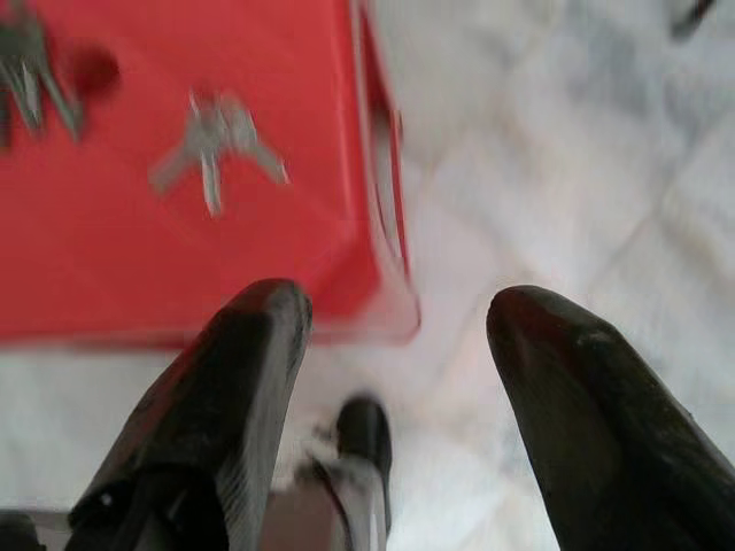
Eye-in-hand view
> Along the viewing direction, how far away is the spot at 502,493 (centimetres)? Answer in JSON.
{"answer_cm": 59.9}
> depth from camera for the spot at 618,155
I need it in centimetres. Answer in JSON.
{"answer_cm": 62.0}
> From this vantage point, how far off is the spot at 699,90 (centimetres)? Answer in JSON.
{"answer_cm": 61.9}
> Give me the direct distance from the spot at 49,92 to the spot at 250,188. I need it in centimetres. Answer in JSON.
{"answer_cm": 10.8}
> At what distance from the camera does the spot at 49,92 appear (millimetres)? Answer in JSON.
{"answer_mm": 209}
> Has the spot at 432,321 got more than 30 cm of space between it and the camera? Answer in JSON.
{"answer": true}
